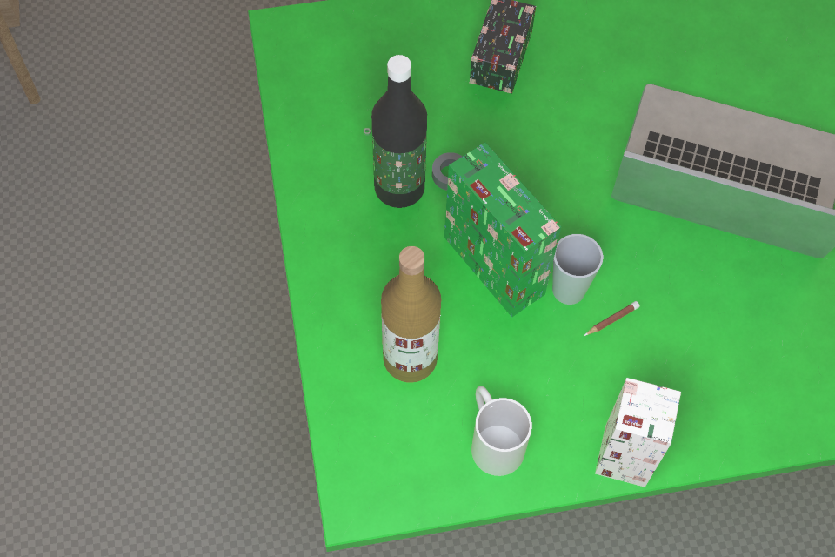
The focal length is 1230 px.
Q1. I'd like the distance from the camera to the bottle at (x=399, y=139). (Unit: feet)
A1. 5.4

Q2. How far back from the lens is the box at (x=637, y=432)? (Unit: feet)
A2. 4.9

Q3. what depth is point (x=425, y=173) at
(Unit: feet)
A3. 6.1

Q4. Okay, point (x=29, y=405) versus point (x=352, y=457): which one's closer to the camera?
A4. point (x=352, y=457)

Q5. delta depth point (x=546, y=553) vs point (x=517, y=54)? (Unit: feet)
A5. 2.1

